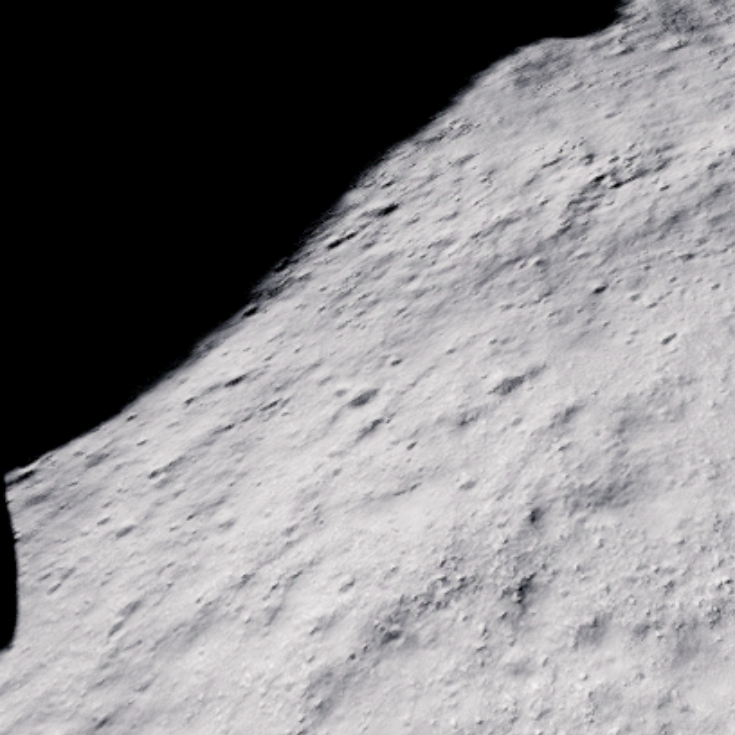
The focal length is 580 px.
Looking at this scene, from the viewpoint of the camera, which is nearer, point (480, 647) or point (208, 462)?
point (480, 647)

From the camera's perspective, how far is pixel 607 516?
9967mm

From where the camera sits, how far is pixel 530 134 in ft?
68.6

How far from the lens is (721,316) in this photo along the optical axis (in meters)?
12.2

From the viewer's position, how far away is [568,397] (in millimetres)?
12041

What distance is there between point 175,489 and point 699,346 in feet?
38.6

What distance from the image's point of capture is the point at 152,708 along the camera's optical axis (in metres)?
10.1

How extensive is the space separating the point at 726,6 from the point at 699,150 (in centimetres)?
1565

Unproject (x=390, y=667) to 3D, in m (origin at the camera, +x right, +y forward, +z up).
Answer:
(0.34, 9.39, -4.52)

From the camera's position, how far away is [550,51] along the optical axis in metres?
26.7

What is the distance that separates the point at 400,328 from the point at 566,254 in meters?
4.92

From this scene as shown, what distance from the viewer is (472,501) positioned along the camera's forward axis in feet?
36.1

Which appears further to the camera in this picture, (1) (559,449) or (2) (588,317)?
(2) (588,317)

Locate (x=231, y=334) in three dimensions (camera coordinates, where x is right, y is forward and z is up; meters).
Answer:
(-4.15, 17.53, 1.09)

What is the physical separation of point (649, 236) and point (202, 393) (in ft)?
41.4

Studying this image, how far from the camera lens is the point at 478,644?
9212mm

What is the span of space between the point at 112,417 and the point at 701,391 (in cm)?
1430

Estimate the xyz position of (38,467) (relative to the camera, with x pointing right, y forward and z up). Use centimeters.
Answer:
(-848, 1516, -250)

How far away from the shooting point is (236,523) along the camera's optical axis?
12.4 meters

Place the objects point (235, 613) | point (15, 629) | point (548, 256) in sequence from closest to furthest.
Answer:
1. point (235, 613)
2. point (15, 629)
3. point (548, 256)

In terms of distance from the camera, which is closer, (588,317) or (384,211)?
(588,317)

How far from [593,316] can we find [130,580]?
37.8 feet

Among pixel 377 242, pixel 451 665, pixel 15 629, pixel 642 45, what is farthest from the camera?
pixel 642 45
